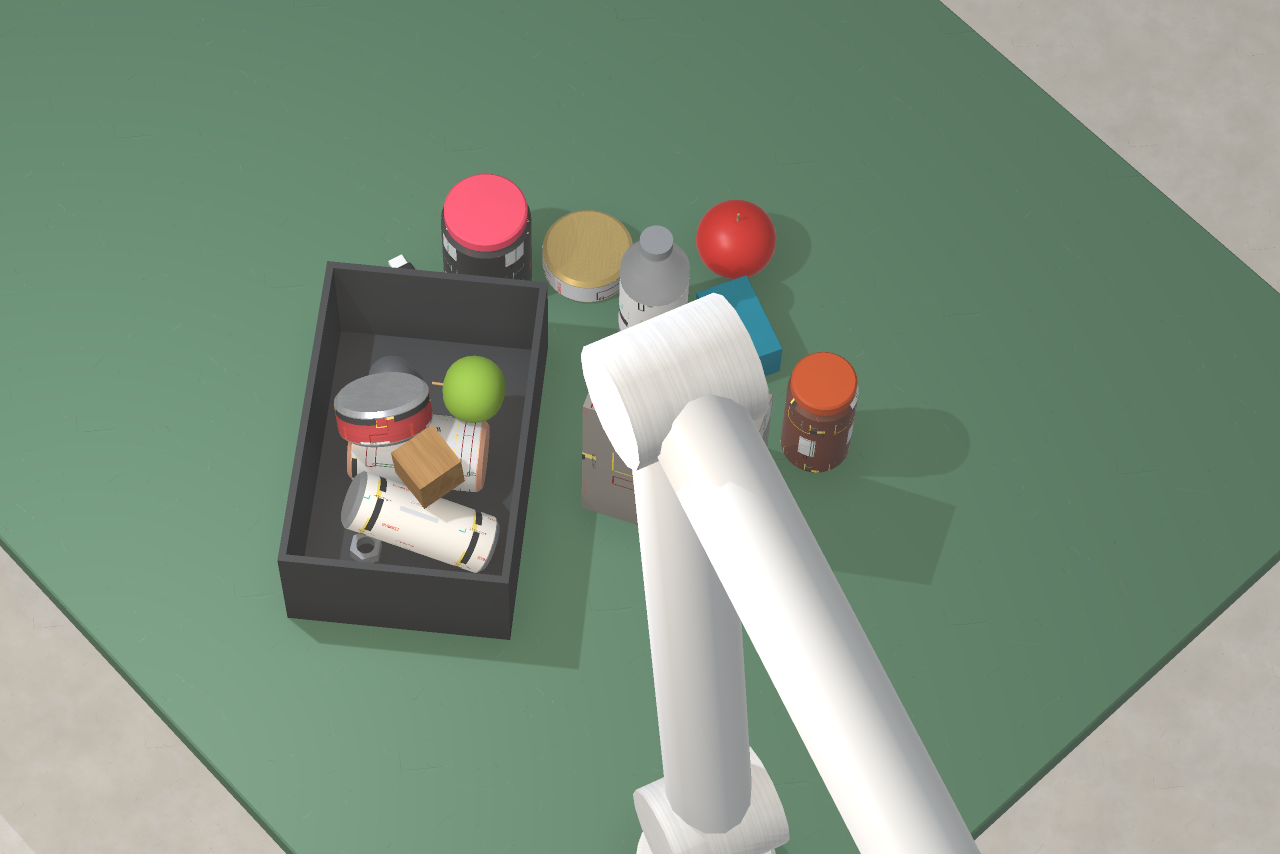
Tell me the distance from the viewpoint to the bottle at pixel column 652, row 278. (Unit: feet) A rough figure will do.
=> Approximately 10 feet
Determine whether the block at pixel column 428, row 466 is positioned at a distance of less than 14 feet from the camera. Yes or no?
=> Yes
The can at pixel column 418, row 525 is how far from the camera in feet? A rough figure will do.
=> Approximately 10 feet
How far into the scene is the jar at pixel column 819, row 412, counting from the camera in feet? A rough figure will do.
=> Approximately 10 feet
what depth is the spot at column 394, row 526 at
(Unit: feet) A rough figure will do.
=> Approximately 10 feet
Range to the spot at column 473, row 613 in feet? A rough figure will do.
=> Approximately 10 feet
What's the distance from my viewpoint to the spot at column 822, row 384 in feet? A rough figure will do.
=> Approximately 10 feet
